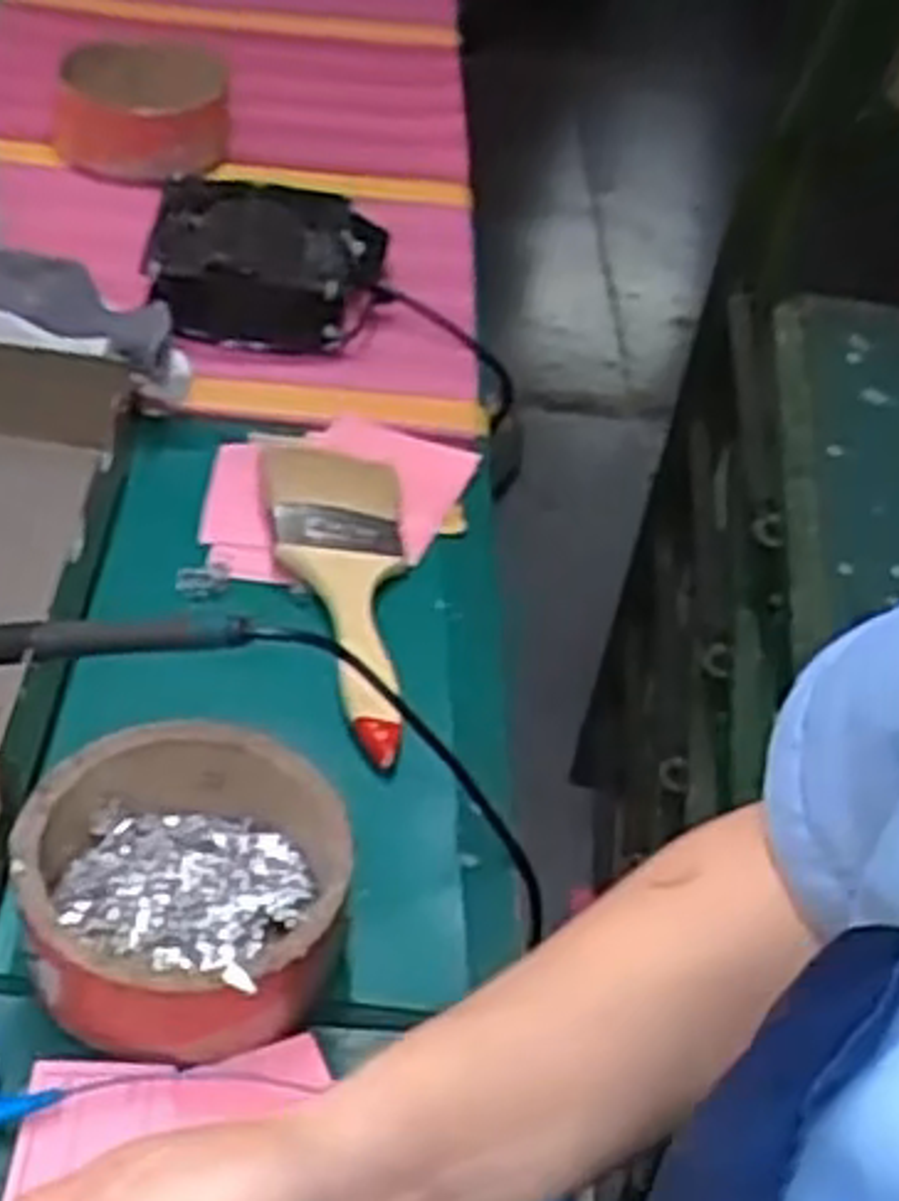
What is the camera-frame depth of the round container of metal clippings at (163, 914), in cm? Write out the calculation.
Opposite edges: (190, 718), (190, 1065)
Physical span parallel to the image plane ≈ 13.2 cm
Apparent span = 1065 - 718 = 347 px
Focal length ≈ 1450 px
Depth = focal length * physical span / apparent span = 1450 * 13.2 / 347 = 55.2 cm
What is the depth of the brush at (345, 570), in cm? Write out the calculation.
Opposite edges: (347, 452), (371, 766)
Physical span parallel to the image plane ≈ 15.2 cm
Apparent span = sqrt((371 - 347)^2 + (766 - 452)^2) = 315 px
Depth = focal length * physical span / apparent span = 1450 * 15.2 / 315 = 70.0 cm
